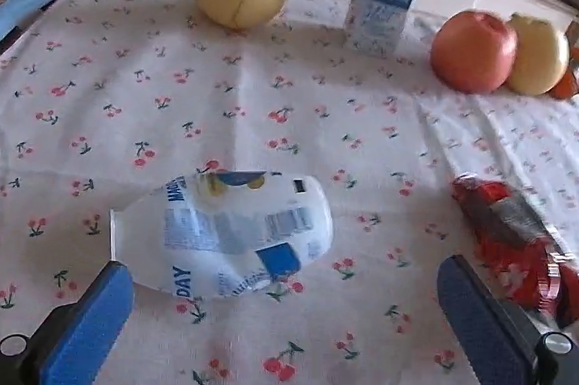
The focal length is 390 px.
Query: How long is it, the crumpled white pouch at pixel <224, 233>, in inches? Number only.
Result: 3.7
